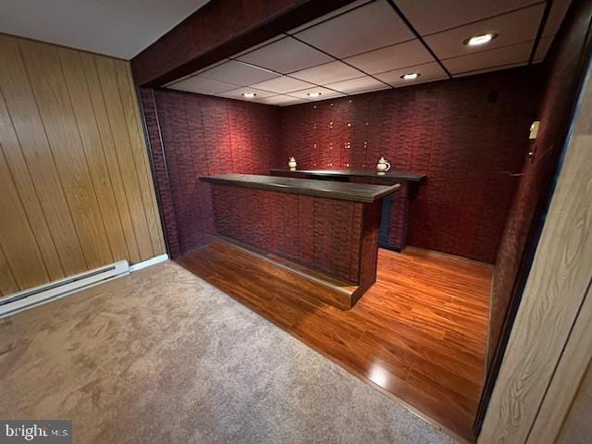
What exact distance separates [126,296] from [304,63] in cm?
286

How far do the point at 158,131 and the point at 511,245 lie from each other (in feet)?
12.1

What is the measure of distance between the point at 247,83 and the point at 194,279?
2406mm

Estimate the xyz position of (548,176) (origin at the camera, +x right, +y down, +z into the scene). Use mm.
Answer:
(923, -168, 855)

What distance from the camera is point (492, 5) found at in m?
1.27

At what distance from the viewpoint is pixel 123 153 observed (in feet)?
8.67

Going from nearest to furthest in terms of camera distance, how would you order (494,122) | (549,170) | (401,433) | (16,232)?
(549,170)
(401,433)
(16,232)
(494,122)

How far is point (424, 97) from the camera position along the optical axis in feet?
9.64

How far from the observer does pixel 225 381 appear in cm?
147

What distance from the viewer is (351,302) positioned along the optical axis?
2.08 m

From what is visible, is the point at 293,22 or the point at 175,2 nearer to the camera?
the point at 293,22

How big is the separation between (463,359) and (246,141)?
3937mm

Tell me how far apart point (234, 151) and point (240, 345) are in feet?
10.0

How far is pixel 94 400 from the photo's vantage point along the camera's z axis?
4.52 feet

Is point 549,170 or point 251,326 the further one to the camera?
point 251,326

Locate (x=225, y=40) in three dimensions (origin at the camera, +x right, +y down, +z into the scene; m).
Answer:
(-0.46, -1.18, 1.51)

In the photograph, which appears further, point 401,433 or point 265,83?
point 265,83

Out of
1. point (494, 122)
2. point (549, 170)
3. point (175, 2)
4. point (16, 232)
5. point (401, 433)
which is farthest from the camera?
point (494, 122)

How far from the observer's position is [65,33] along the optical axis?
1.87 meters

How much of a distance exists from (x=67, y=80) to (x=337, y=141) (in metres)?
3.28

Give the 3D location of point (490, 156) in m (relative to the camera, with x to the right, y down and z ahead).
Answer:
(2.21, -0.74, 2.66)

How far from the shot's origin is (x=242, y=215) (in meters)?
3.01

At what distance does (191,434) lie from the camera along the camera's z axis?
3.94 feet
